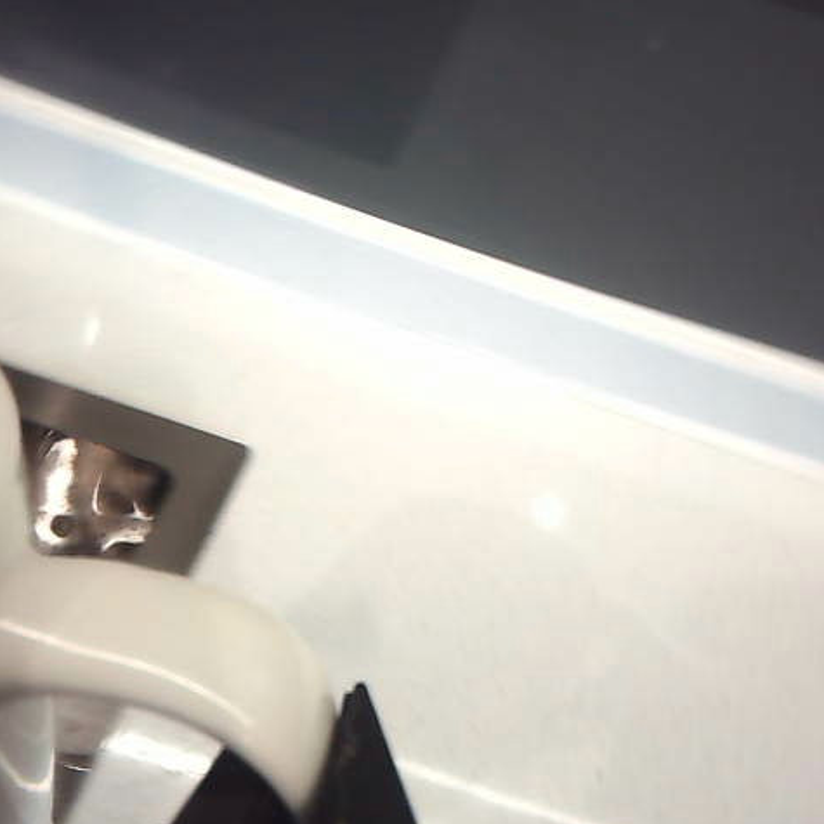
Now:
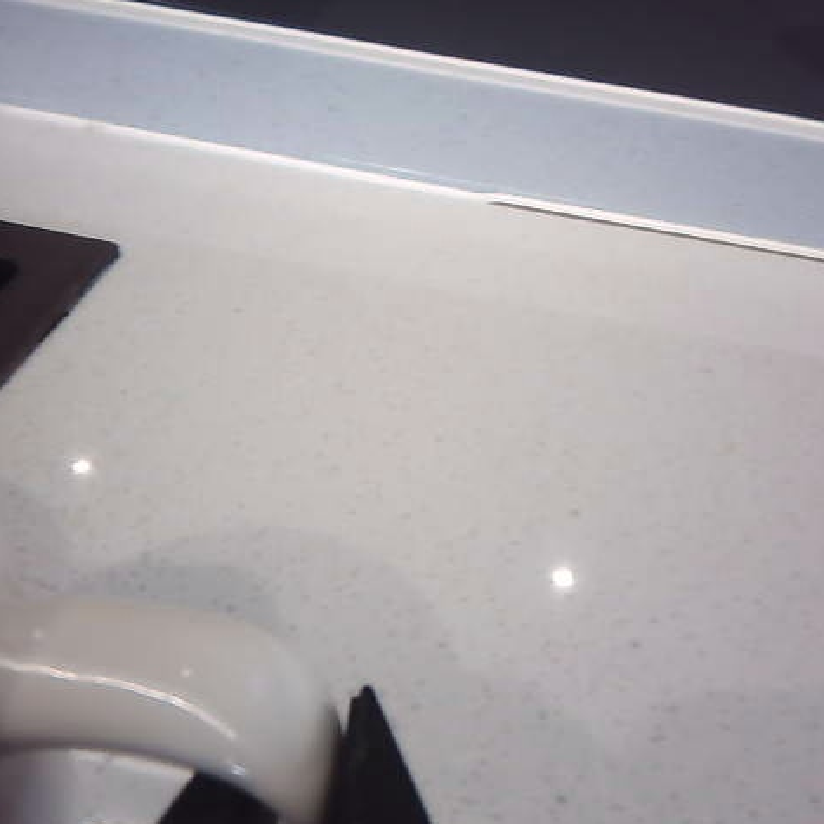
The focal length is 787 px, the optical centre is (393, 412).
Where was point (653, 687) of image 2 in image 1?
out of view
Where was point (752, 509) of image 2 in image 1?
[751, 800]
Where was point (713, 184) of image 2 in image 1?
[777, 418]
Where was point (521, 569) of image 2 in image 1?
out of view
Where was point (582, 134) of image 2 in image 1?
[670, 364]
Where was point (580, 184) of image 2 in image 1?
[660, 397]
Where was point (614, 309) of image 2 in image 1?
[672, 553]
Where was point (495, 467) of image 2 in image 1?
[562, 743]
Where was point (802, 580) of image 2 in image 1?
out of view
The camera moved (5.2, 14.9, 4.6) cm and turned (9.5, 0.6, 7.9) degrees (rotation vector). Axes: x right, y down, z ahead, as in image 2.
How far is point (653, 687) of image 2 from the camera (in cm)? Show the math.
In image 1: out of view, so can't triangulate
Depth ≈ 18.2 cm
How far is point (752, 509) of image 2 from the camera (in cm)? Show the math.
In image 1: (751, 800)
Lens distortion: small
Without the rotation = (751, 800) rotated by (-9.5, -0.6, -7.9) degrees = (840, 915)
Parallax in y = 915 - 509 = 406 px
Pixels from centre = 915 - 412 = 503 px
Depth = (focal length * move down - pixels from centre * move ahead) / parallax = (787 * 14.9 - 503 * 4.6) / 406 = (11726.3 - 2313.8) / 406 = 9412.5 / 406 = 23.2 cm
